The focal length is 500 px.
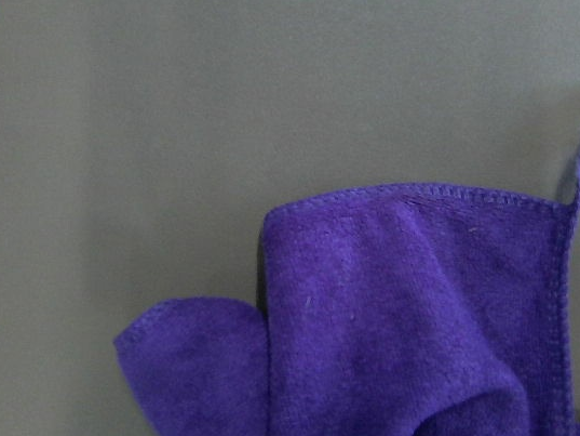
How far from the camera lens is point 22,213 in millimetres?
173

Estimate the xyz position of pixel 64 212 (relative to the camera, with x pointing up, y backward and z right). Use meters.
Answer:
(0.002, -0.174, -0.078)

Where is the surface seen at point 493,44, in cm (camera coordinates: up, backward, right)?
(5.9, -16.8, 7.0)

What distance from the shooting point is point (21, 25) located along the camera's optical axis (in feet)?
0.544

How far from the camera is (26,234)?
0.174 metres

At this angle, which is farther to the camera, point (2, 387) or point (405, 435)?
point (2, 387)

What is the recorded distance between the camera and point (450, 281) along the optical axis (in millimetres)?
172

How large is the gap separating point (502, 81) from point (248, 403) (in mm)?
135

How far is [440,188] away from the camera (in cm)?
17.2

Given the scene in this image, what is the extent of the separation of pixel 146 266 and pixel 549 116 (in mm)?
150

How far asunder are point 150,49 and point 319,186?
0.073 meters

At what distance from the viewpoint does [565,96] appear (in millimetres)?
171

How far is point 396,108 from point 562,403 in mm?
114

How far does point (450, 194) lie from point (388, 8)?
67 mm

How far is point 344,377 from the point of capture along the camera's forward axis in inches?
5.95

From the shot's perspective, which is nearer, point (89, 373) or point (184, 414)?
point (184, 414)

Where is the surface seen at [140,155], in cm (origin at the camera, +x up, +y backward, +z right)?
(2.2, -17.2, -5.1)

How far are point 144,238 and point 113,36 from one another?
6.9cm

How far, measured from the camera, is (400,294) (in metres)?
0.157

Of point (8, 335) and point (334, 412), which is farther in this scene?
point (8, 335)

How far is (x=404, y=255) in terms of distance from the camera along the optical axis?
16.2 cm
